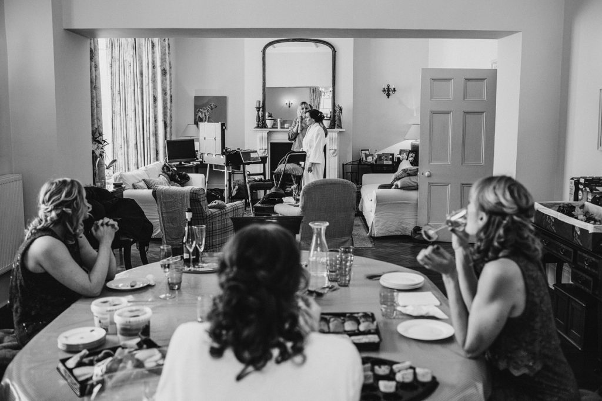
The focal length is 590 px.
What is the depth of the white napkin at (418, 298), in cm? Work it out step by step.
Endpoints: (396, 300), (439, 300)
Real size ≈ 17.0 cm
Size in pixels = 439 - 396 = 43 px
Depth = focal length × real size / size in pixels = 590 × 17.0 / 43 = 233.3 cm
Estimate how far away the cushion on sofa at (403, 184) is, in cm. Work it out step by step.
Endpoints: (393, 185), (418, 185)
Real size ≈ 30.0 cm
Size in pixels = 418 - 393 = 25 px
Depth = focal length × real size / size in pixels = 590 × 30.0 / 25 = 708.0 cm
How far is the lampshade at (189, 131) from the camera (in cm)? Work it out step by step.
Endpoints: (179, 135), (198, 135)
Real size ≈ 35.6 cm
Size in pixels = 198 - 179 = 19 px
Depth = focal length × real size / size in pixels = 590 × 35.6 / 19 = 1105.5 cm
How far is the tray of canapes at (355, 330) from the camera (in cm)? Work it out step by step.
Endpoints: (319, 331), (379, 330)
Real size ≈ 19.2 cm
Size in pixels = √((379 - 319)² + (331 - 330)²) = 60 px
Depth = focal length × real size / size in pixels = 590 × 19.2 / 60 = 188.8 cm
